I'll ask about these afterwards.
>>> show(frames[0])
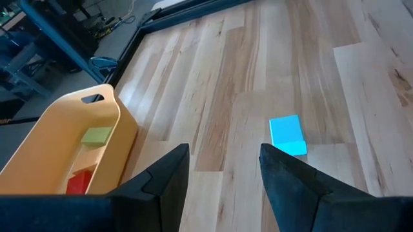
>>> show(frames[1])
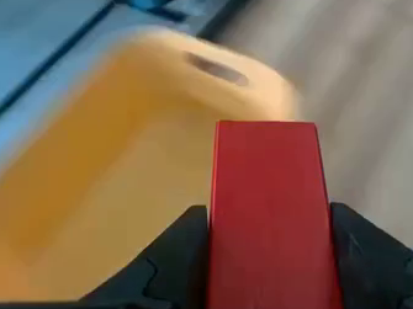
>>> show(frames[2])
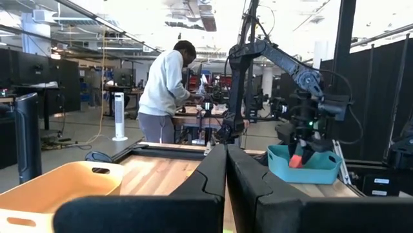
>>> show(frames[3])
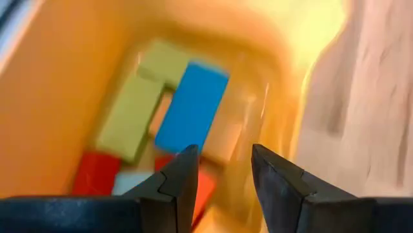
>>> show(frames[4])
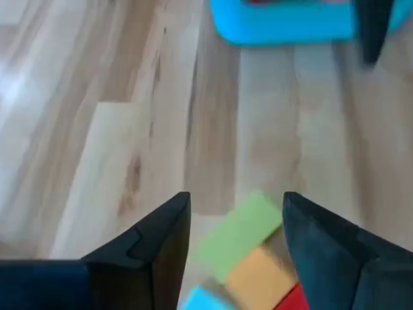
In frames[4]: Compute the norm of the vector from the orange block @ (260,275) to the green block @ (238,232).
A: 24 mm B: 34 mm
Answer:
B
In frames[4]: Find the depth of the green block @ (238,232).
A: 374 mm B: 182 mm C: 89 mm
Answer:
B
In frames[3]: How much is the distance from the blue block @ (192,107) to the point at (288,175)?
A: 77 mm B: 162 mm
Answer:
A
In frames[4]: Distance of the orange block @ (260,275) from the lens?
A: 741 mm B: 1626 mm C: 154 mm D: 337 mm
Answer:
C
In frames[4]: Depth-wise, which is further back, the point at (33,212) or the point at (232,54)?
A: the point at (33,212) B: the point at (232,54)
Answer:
B
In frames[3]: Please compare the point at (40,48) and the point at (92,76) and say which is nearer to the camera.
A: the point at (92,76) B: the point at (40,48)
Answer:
B
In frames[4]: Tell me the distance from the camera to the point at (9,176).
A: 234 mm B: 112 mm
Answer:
A
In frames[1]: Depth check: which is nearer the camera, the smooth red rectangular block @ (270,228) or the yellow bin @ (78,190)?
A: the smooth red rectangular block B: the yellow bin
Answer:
A
